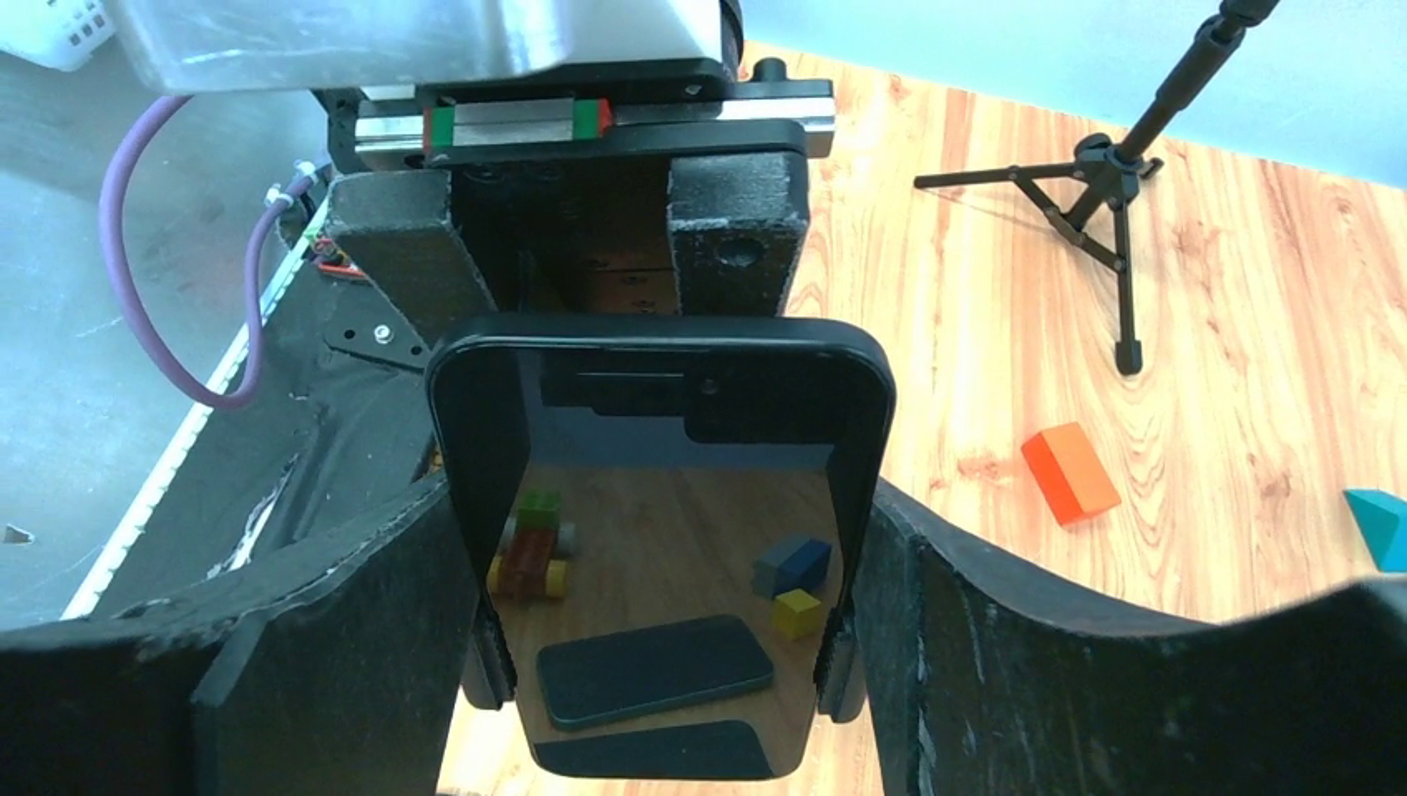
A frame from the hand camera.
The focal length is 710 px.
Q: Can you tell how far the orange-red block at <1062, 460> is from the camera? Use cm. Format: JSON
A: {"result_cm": 38.9}
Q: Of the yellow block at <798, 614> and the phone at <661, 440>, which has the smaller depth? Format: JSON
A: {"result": "phone"}
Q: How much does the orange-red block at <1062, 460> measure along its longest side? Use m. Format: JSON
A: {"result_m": 0.050}
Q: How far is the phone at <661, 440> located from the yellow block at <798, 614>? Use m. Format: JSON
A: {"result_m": 0.047}
